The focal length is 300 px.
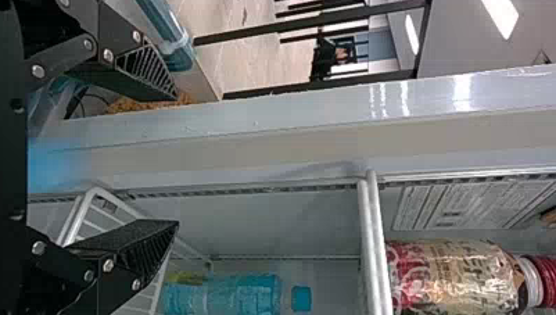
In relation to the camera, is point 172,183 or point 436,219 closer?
point 172,183

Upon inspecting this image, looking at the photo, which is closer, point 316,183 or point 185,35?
point 185,35

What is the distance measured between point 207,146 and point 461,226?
329mm

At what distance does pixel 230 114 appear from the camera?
0.26m

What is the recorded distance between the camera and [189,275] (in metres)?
0.42

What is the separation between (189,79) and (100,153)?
3.250ft

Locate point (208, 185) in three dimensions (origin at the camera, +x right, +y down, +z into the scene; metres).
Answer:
(-0.073, 0.029, 0.316)

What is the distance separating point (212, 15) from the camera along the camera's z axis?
4.264 ft

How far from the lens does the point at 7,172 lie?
8.0 cm

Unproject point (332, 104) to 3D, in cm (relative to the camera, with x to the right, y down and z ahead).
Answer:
(4.3, -4.2, 23.9)

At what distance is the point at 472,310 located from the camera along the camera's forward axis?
0.698 feet

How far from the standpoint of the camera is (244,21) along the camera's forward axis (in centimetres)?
174.4

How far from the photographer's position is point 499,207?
326mm

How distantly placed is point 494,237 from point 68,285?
477 mm

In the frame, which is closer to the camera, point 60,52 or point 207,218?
point 60,52

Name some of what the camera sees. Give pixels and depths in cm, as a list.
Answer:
- blue-capped bottle [247,299]: 38.0 cm

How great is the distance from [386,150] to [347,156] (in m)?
0.03

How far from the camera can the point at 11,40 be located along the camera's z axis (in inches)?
3.15
